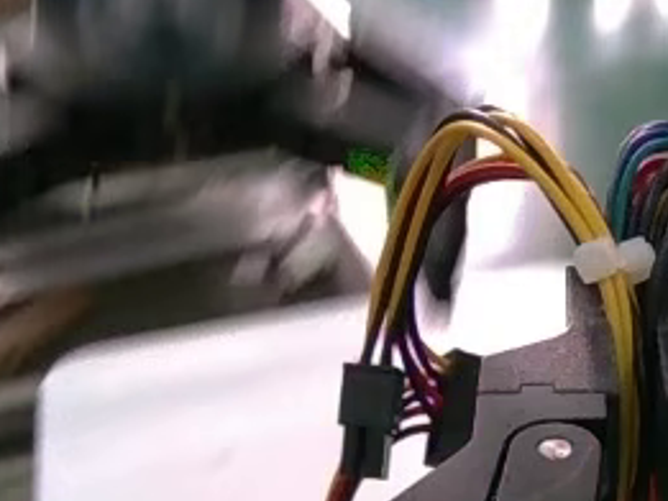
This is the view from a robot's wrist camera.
Camera distance of point (90, 108)? Reply in plain English.
Answer: The distance from the camera to point (90, 108) is 0.301m.
How far do you reckon point (90, 108) is from point (80, 486)? Reply in plain English.
Answer: Between point (90, 108) and point (80, 486), the distance is 0.807m.
What's the z-distance of point (272, 134) from the camera? Reply in plain English.
Answer: The image puts point (272, 134) at a depth of 0.305m.
What's the camera-distance offset of point (80, 486) beyond point (157, 141)? Reply in plain English.
Answer: The front-to-back separation from point (157, 141) back to point (80, 486) is 0.746m.
How much distance separates the camera from point (116, 458)? Reply in plain English.
Answer: The camera sees point (116, 458) at a depth of 1.083m.
Guess how far point (602, 394) is from the lens. Reply in plain English.
Answer: The z-distance from the camera to point (602, 394) is 0.125m.
Point (131, 60) — depth? Reply in plain English.
Answer: The distance between the lens and point (131, 60) is 0.307m.
